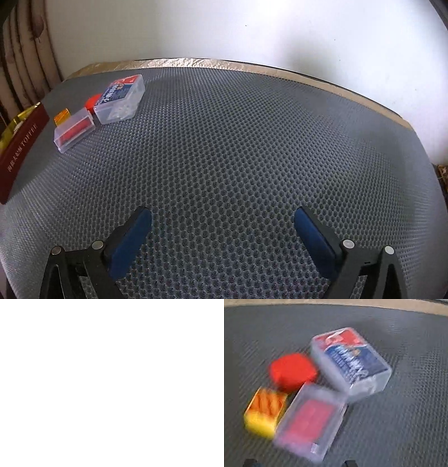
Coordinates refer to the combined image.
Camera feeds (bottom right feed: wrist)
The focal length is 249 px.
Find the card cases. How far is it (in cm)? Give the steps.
Position in the image: (310, 421)
Edges: (295, 454), (327, 387)
Apparent size = √((327 − 295)² + (454 − 387)²) = 74 px
True size ≈ 7.9 cm
Distance from the camera = focal length × true size ÷ apparent size = 249 × 7.9 ÷ 74 = 26.6 cm
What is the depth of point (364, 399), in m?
0.287
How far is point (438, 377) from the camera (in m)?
0.317
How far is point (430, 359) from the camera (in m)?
0.339
